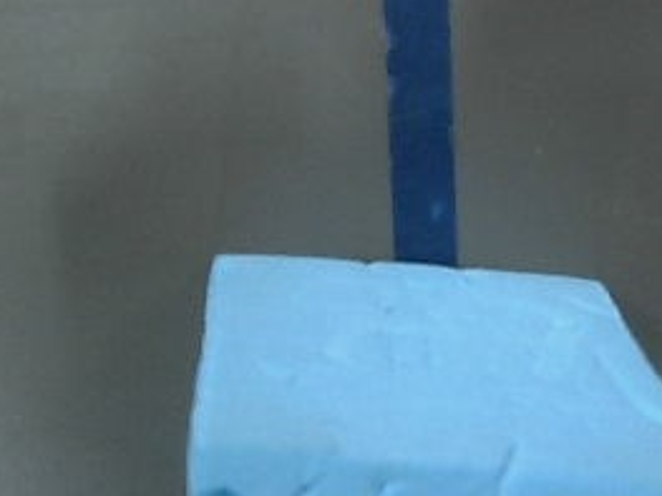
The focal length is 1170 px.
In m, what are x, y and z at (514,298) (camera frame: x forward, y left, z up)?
(0.182, -0.028, -0.008)

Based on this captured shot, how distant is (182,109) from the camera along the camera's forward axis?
7.13 inches

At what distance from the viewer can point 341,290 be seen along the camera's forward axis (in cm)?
17.9

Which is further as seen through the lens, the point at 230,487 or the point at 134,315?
the point at 134,315

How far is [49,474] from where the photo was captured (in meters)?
0.203

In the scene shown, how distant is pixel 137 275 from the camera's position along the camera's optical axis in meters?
0.191

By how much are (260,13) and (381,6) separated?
1.9cm

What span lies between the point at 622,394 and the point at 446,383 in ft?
0.077

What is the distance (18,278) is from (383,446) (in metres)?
0.079

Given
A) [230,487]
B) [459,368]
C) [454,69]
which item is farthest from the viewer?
[454,69]

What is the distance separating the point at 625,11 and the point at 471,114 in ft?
0.093

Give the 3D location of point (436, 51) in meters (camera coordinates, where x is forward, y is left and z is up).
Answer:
(0.179, -0.016, 0.030)

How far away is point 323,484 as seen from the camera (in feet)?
0.452

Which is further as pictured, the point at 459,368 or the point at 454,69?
the point at 454,69

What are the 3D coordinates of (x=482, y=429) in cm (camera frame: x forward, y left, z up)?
(14.5, -1.8, -2.2)

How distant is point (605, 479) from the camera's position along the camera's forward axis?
0.457 ft

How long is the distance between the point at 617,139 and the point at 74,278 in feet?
0.296

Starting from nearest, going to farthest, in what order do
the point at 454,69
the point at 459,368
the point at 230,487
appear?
the point at 230,487 → the point at 459,368 → the point at 454,69

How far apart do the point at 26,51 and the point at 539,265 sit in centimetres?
8.9

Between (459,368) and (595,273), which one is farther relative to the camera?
(595,273)

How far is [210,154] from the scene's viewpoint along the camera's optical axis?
0.603 ft

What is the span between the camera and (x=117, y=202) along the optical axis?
0.611ft

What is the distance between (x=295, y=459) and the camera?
0.449 ft
